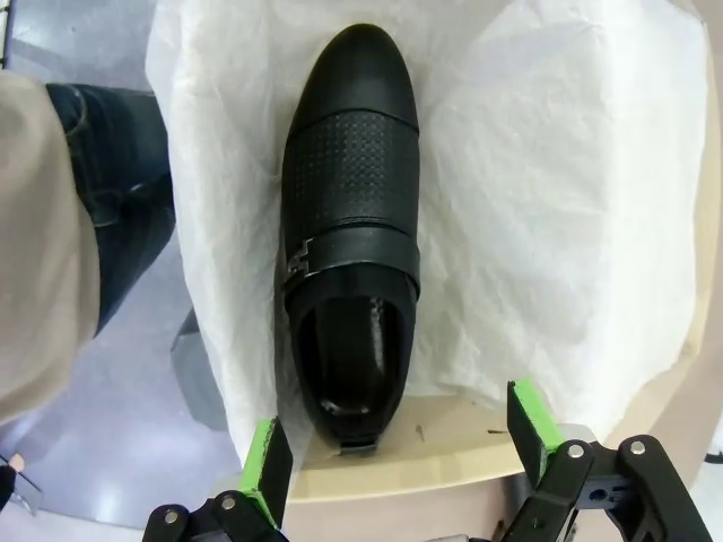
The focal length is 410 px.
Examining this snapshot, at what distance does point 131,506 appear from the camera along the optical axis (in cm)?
142.1

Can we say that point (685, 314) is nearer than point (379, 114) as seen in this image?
No

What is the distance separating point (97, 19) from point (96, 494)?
1843 mm

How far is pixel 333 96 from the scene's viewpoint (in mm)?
191

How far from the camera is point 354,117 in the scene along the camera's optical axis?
7.50 inches

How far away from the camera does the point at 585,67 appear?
167 millimetres

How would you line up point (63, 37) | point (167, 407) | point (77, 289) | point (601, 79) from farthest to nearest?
1. point (167, 407)
2. point (63, 37)
3. point (77, 289)
4. point (601, 79)

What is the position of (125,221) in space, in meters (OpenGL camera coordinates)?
(-0.277, 0.081, -0.404)

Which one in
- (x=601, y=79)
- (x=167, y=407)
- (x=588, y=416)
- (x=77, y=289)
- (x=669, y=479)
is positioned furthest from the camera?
(x=167, y=407)

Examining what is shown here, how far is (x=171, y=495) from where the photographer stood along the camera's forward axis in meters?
1.40

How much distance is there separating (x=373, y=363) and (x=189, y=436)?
1.37 meters

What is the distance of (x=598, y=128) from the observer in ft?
0.58

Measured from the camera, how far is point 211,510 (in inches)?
3.34

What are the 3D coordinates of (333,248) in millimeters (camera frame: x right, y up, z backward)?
(-17, 21, -194)

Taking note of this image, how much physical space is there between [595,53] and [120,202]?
0.45 m

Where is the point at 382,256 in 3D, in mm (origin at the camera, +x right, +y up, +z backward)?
(6, 17, -196)

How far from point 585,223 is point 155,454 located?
1622mm

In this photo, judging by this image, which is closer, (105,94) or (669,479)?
(669,479)

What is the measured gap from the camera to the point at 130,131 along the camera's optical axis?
0.39 meters

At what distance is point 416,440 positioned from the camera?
26.8 cm

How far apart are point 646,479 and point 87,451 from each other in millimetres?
1867

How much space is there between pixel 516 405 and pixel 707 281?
334 mm

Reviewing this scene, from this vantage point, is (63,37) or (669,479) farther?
(63,37)
